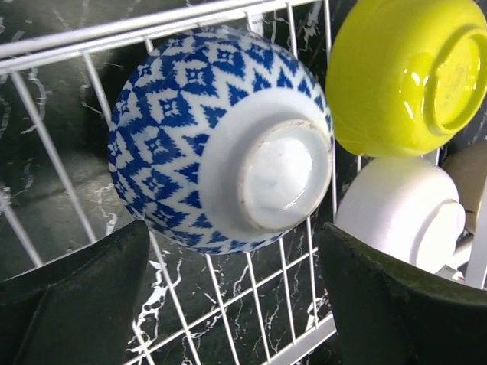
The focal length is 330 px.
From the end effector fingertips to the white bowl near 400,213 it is 13 cm.
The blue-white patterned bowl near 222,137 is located 5 cm from the end effector's fingertips.
